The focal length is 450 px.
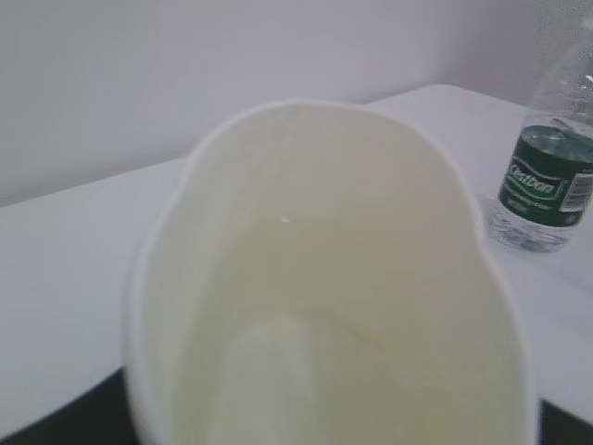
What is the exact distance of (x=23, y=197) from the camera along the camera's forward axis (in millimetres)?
364

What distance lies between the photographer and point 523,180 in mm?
325

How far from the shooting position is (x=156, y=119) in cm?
41.0

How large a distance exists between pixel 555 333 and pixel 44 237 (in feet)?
1.066

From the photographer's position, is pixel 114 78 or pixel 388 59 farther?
pixel 388 59

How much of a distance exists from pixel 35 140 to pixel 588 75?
0.390 metres

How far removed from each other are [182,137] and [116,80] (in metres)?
0.086

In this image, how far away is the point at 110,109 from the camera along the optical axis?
1.238 feet

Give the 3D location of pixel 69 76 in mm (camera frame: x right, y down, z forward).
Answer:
(-169, -98, 344)

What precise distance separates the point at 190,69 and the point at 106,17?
0.084m

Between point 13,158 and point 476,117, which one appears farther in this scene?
point 476,117

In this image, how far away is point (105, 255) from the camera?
297 mm

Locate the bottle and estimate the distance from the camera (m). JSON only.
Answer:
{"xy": [547, 182], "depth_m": 0.312}

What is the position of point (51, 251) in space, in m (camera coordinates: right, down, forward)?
(-0.158, 0.029, 0.297)

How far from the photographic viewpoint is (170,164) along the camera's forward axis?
1.361ft

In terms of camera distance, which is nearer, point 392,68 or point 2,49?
point 2,49

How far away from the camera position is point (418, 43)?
2.046ft

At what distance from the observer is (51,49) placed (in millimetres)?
326
